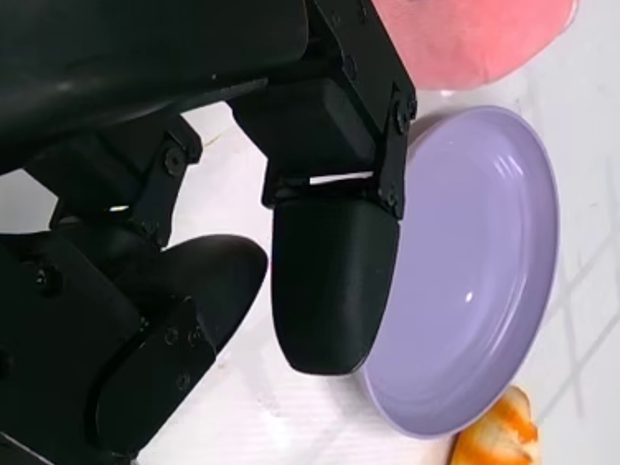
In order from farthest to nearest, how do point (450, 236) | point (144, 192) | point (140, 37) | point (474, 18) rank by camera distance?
point (450, 236), point (474, 18), point (144, 192), point (140, 37)

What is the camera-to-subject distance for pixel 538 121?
1.490 ft

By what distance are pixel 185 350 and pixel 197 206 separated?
0.584ft

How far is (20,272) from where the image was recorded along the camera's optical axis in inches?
3.22

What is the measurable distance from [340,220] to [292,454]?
0.780 ft

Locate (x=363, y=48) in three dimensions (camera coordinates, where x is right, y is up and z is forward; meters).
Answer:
(0.011, 0.038, 0.133)

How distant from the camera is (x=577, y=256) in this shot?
1.744ft

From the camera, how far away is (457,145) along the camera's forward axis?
38.5cm

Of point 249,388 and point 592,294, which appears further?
point 592,294

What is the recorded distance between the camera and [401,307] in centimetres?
38.2

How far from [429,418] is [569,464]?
28.5 cm

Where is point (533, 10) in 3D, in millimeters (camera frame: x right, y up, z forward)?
(89, 89, 259)

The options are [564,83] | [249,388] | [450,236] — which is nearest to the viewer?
[249,388]

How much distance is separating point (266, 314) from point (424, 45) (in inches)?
5.64

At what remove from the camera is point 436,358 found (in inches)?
16.17

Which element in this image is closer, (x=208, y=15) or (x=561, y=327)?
(x=208, y=15)

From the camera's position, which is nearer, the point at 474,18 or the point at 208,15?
the point at 208,15

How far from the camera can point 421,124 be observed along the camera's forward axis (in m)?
0.367

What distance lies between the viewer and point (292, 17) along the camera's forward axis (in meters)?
0.092

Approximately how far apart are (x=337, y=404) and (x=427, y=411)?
67 millimetres

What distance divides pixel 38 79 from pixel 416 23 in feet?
0.708

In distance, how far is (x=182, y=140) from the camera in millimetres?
138

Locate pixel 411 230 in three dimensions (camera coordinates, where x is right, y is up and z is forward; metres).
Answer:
(0.058, 0.001, 0.375)
